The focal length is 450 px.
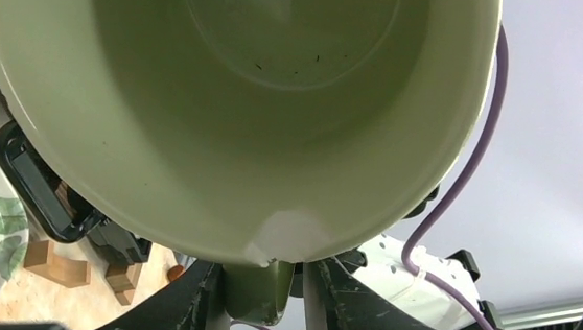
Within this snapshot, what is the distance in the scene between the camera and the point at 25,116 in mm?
89

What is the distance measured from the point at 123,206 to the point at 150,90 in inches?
1.65

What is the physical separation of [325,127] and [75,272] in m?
0.429

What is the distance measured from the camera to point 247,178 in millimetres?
124

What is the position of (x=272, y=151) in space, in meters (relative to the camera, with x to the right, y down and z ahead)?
(-0.006, -0.004, 0.132)

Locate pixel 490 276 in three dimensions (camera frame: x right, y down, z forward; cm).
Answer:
(39.5, 22.2, 90.7)

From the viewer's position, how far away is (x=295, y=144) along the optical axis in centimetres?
13.3

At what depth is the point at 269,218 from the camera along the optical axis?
0.111 meters

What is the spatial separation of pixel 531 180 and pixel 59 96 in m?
0.870

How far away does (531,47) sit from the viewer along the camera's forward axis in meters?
0.731

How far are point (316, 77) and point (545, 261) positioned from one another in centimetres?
91.8

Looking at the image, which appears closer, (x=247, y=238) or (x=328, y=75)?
(x=247, y=238)

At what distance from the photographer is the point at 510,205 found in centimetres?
84.3

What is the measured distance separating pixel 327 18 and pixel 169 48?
5.0cm

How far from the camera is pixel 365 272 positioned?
14.52 inches

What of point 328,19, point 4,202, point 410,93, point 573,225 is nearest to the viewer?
point 410,93

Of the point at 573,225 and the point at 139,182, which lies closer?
the point at 139,182

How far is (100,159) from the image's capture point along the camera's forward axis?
0.103m

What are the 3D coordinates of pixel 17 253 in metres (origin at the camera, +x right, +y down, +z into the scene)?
(-0.245, 0.079, 0.384)

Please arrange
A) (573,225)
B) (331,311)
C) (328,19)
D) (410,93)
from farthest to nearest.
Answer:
(573,225) → (328,19) → (410,93) → (331,311)

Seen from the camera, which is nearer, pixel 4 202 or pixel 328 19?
pixel 328 19

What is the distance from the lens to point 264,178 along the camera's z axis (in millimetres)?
124

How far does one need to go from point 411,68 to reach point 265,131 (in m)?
0.047
